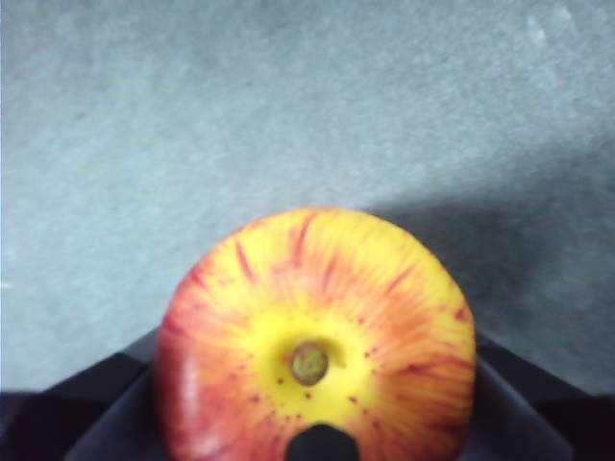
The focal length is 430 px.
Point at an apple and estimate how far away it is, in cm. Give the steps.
Position in the image: (319, 317)
Opposite edges: (159, 334), (473, 334)
Span in the image = 473 − 159 = 314 px
Physical span ≈ 5.8 cm
Distance from the camera = focal length × physical span / span in the image = 430 × 5.8 / 314 = 7.9 cm
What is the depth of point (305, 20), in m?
0.144
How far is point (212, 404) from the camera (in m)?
0.074
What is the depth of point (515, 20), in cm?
13.9
